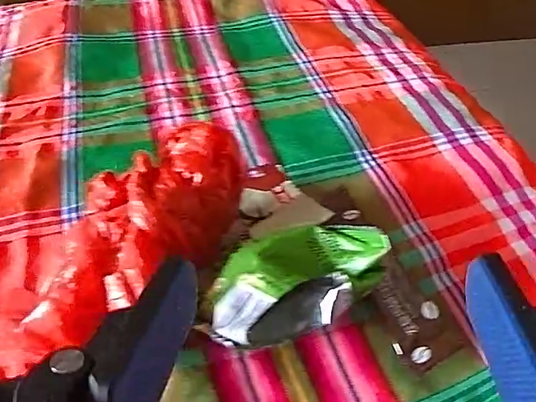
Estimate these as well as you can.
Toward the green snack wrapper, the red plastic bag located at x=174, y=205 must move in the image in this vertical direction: down.
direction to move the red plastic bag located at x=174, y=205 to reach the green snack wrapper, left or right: right
